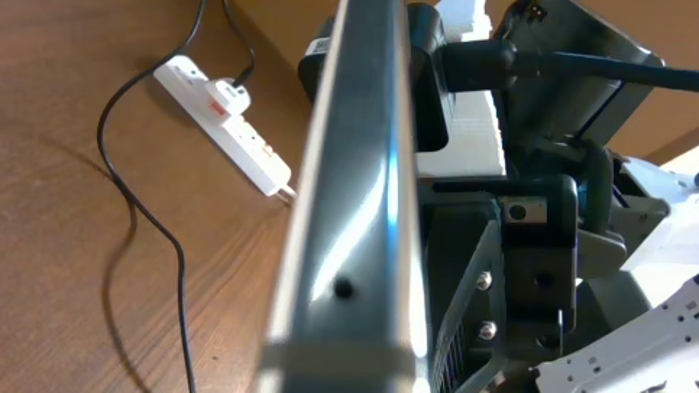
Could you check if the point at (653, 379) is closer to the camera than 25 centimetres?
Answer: No.
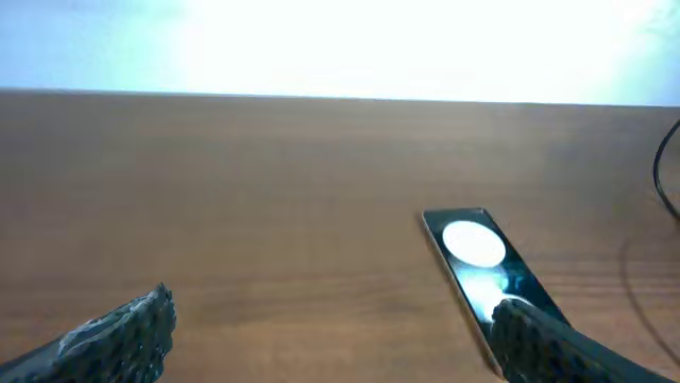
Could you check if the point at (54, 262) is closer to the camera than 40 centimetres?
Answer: Yes.
